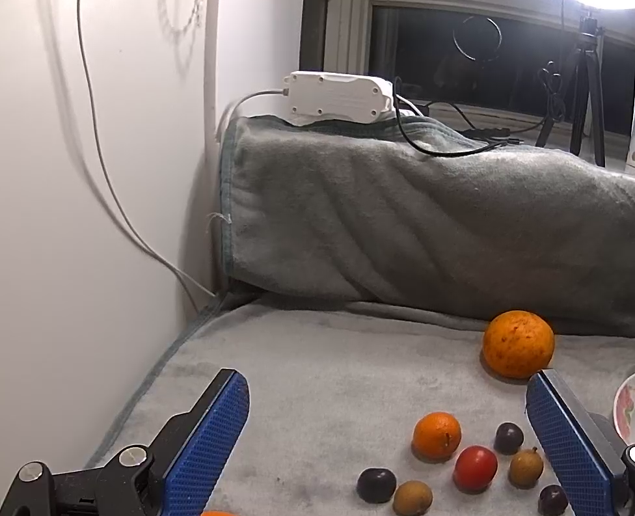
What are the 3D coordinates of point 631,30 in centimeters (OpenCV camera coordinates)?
(87.3, -68.6, 75.2)

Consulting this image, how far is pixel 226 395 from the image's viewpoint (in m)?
0.103

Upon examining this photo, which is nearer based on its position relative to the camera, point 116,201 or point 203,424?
point 203,424

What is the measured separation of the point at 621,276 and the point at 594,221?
0.080m

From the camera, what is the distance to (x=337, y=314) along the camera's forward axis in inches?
18.09

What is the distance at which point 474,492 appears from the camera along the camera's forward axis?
0.237m

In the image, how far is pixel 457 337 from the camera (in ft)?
1.347

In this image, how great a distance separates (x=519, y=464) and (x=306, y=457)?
0.160 m

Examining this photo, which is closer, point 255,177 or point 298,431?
point 298,431

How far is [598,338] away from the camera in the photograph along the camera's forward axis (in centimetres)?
38.3

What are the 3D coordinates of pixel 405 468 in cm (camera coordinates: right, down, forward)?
(6.0, 15.9, 26.5)

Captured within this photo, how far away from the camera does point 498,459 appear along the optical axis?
261mm

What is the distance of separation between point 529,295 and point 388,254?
0.162m

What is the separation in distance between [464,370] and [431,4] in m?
1.012

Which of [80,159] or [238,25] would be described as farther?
[238,25]

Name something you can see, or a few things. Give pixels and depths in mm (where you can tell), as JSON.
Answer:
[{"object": "power strip", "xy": [339, 96], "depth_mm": 414}, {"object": "speckled orange", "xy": [518, 344], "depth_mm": 326}, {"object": "red tomato", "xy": [475, 468], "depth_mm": 235}, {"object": "mandarin", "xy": [436, 436], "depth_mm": 265}, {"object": "white cabinet", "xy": [5, 222]}]

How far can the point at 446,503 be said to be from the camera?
23.2 centimetres

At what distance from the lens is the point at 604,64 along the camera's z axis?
2.791 feet
